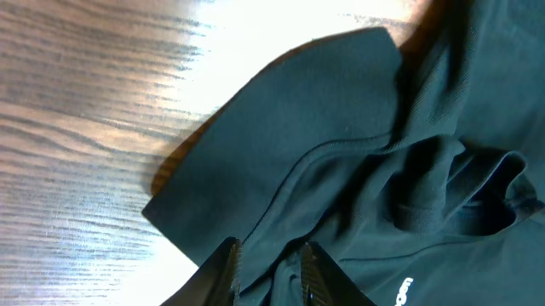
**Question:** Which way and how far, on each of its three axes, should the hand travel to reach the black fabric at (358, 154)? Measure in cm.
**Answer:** It's 4.9cm to the right, 0.3cm up and 7.0cm forward.

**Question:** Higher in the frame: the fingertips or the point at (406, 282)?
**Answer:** The fingertips are higher in the frame.

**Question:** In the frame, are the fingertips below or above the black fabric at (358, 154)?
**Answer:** In the frame, the fingertips are below the black fabric at (358, 154).

